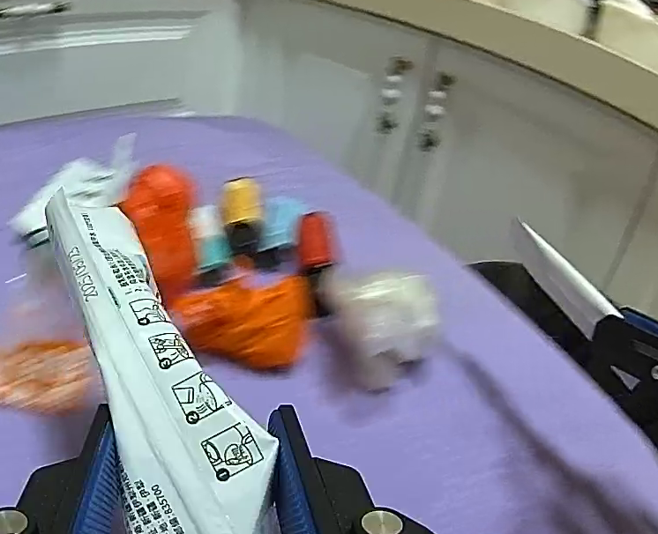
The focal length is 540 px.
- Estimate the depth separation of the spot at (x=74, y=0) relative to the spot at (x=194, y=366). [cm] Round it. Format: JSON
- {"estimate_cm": 56}
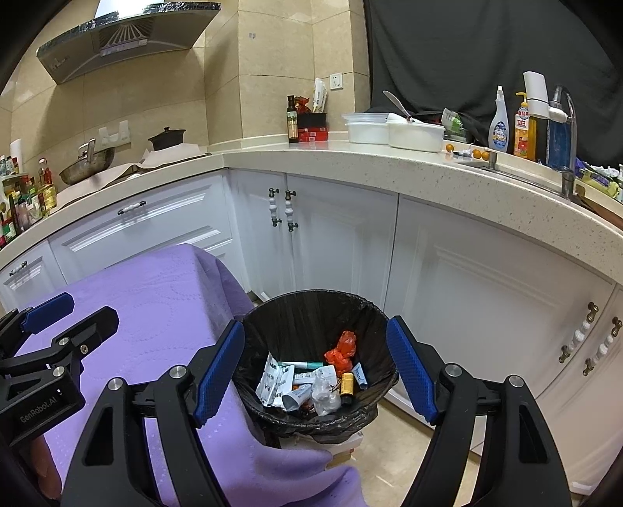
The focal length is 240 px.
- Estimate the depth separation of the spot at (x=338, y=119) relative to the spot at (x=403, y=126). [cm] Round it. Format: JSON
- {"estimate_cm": 52}
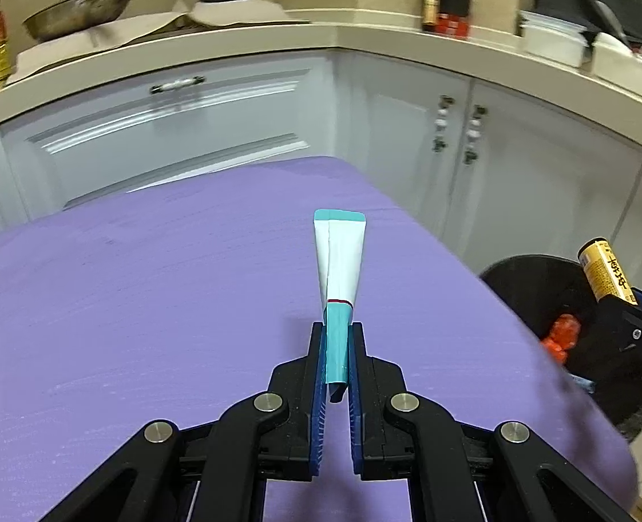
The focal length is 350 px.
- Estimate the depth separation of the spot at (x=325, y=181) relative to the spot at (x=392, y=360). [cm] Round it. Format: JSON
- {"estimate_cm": 19}
